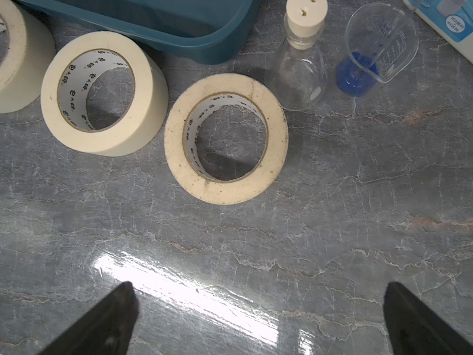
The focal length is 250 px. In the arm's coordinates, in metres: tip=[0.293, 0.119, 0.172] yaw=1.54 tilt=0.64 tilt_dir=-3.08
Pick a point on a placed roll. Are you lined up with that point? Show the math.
Placed roll: at (220, 90)
Spot straight below the gripper: (270, 236)
Error right in the image ≈ -0.045 m
Error up in the image ≈ 0.131 m
Image right, in the arm's axes = (cos(yaw), sin(yaw)) = (cos(1.54), sin(1.54)) = (0.031, 1.000)
Image up, in the arm's axes = (-sin(yaw), cos(yaw)) = (-1.000, 0.031)
Move = error right × image right + error up × image up = -0.045 × (0.031, 1.000) + 0.131 × (-1.000, 0.031) = (-0.132, -0.041) m
Target = tip + move = (0.293, 0.119) + (-0.132, -0.041) = (0.161, 0.078) m
Distance to move = √((-0.132)² + (-0.041)²) = 0.138 m
Lined up (within 0.02 m)? 0.138 ≥ 0.02, so no
